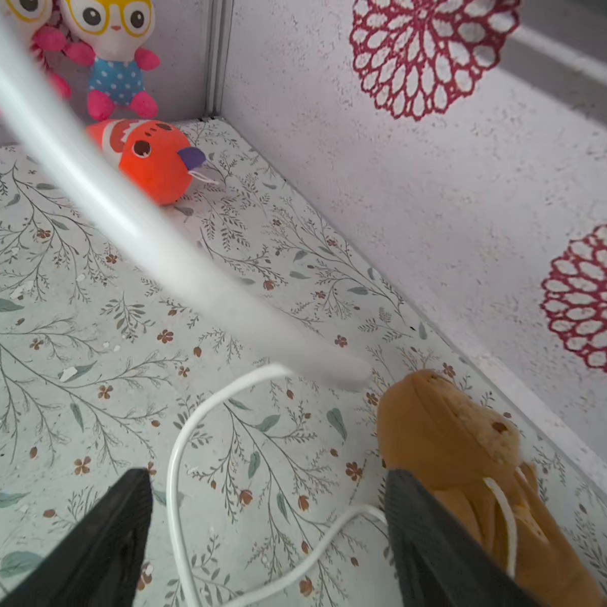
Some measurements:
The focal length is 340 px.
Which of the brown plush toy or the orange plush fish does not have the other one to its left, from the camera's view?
the orange plush fish
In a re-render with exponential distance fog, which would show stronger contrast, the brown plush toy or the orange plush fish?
the brown plush toy
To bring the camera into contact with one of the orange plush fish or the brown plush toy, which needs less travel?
the brown plush toy
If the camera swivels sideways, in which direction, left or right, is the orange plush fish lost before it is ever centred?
right
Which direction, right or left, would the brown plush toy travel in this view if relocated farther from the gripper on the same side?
right
